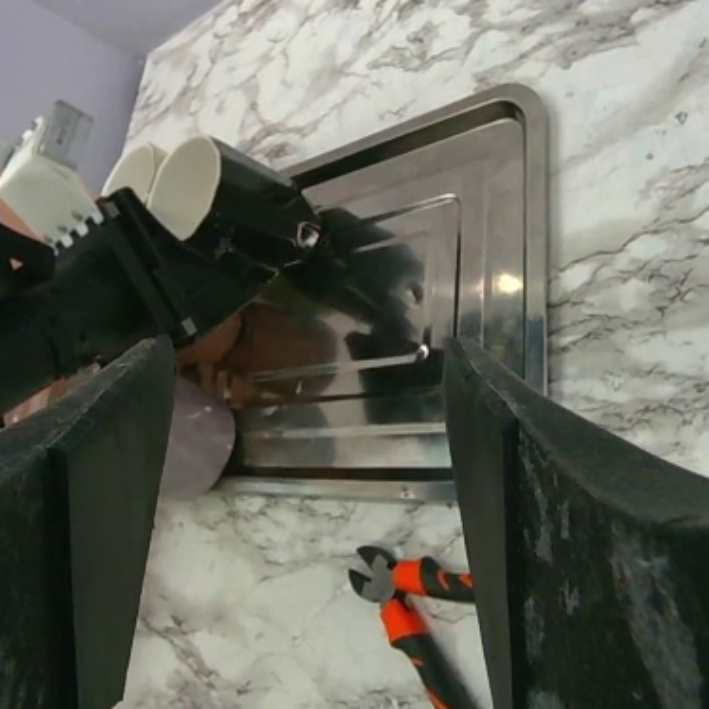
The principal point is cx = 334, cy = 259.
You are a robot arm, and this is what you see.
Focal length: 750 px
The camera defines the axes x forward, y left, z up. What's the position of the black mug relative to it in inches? (18.8, 2.9, 1.5)
